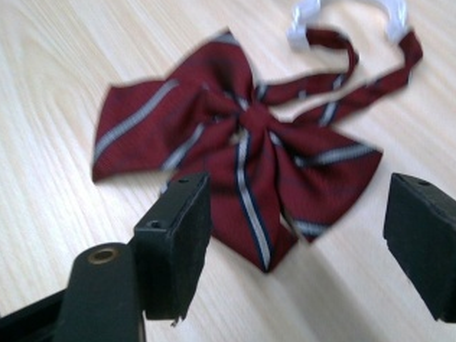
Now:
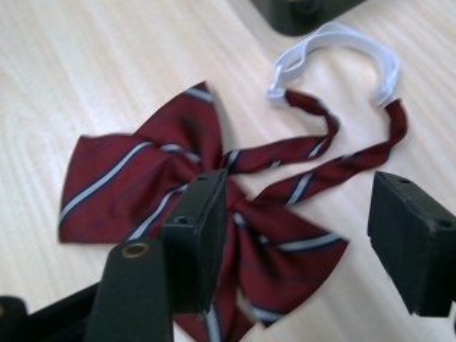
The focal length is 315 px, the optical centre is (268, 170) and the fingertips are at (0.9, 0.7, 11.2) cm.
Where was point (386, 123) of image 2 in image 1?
[401, 55]
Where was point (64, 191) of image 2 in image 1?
[96, 134]
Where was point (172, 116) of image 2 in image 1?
[201, 60]
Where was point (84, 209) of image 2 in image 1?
[117, 146]
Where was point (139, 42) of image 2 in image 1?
[161, 7]
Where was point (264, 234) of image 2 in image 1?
[299, 153]
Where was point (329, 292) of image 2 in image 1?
[369, 204]
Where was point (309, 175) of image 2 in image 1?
[335, 103]
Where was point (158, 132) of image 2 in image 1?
[187, 74]
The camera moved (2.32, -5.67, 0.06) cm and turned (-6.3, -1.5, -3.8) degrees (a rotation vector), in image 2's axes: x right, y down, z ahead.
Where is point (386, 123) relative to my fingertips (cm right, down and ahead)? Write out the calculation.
Match in image 1: (401, 55)
Lens distortion: small
Without the rotation = (401, 55) rotated by (6.3, 1.5, 3.8) degrees = (426, 22)
Shift in y = 22 - 123 = -101 px
Pixels from centre = 22 - 170 = -148 px
Depth = (focal length · move down - pixels from centre · move ahead) / shift = (315 · (-5.67) - (-148) · 0.06) / (-101) = (-1786.05 - (-8.88)) / (-101) = -1777.17 / (-101) = 17.6 cm
Right of the camera = (x - centre x) · depth / focal length = (386 - 268) · 17.6 / 315 = 6.6 cm
Down from the camera = (y - centre y) · depth / focal length = (123 - 170) · 17.6 / 315 = -2.6 cm
Offset = (right, down, depth) - fingertips = (6.6, -2.6, 17.6) - (0.9, 0.7, 11.2) = (5.7, -3.3, 6.4) cm
Between the fingers? no
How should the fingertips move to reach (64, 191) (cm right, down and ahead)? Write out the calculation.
Match in image 1: (96, 134)
Lens distortion: small
Without the rotation = (96, 134) rotated by (6.3, 1.5, 3.8) degrees = (107, 88)
Shift in y = 88 - 191 = -103 px
Pixels from centre = 88 - 170 = -82 px
Depth = (focal length · move down - pixels from centre · move ahead) / shift = (315 · (-5.67) - (-82) · 0.06) / (-103) = (-1786.05 - (-4.92)) / (-103) = -1781.13 / (-103) = 17.3 cm
Right of the camera = (x - centre x) · depth / focal length = (64 - 268) · 17.3 / 315 = -11.2 cm
Down from the camera = (y - centre y) · depth / focal length = (191 - 170) · 17.3 / 315 = 1.2 cm
Offset = (right, down, depth) - fingertips = (-11.2, 1.2, 17.3) - (0.9, 0.7, 11.2) = (-12.1, 0.5, 6.1) cm
Between the fingers? no
